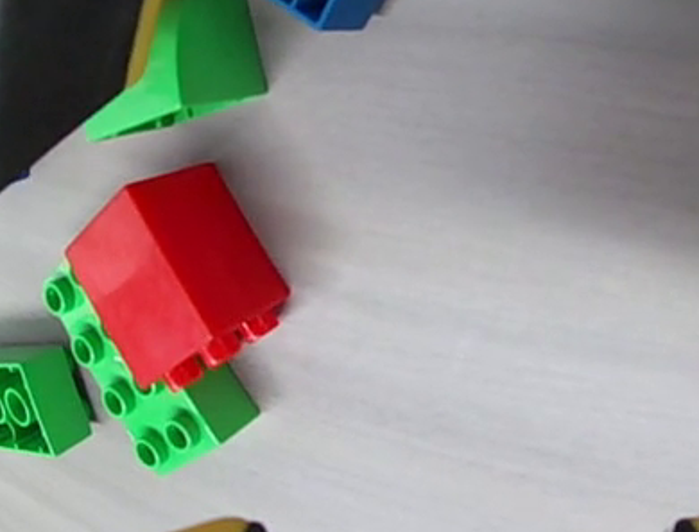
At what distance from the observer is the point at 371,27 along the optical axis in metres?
0.152

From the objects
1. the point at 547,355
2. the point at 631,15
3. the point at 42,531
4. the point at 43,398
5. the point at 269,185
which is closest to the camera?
the point at 631,15

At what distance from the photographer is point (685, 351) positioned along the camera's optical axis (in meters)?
0.140

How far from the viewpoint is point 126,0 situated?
11.7cm

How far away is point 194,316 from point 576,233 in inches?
3.15

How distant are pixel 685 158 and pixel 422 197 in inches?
2.16

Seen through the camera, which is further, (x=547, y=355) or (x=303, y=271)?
(x=303, y=271)

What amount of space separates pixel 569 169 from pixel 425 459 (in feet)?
0.257

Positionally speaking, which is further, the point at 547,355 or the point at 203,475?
the point at 203,475

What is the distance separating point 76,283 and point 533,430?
0.121 metres

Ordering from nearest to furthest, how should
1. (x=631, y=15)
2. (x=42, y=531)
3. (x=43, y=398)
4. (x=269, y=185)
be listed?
(x=631, y=15) → (x=269, y=185) → (x=43, y=398) → (x=42, y=531)

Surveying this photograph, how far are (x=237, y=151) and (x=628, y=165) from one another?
0.090 metres

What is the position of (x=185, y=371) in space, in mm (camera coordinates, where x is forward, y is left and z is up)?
(170, 38, -24)

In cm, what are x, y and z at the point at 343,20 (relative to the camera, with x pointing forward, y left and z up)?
(13.9, 0.2, 4.6)

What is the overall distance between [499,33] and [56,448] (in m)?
0.177

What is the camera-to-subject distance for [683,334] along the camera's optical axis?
0.456 ft

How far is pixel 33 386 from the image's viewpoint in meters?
0.215

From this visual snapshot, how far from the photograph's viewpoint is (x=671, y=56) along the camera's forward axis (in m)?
0.126

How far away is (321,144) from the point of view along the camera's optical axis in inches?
6.52

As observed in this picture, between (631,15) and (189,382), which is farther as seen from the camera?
(189,382)

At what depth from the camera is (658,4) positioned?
0.124m

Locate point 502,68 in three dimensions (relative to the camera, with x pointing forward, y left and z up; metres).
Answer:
(0.142, -0.029, 0.038)

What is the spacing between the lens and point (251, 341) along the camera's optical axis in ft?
0.575
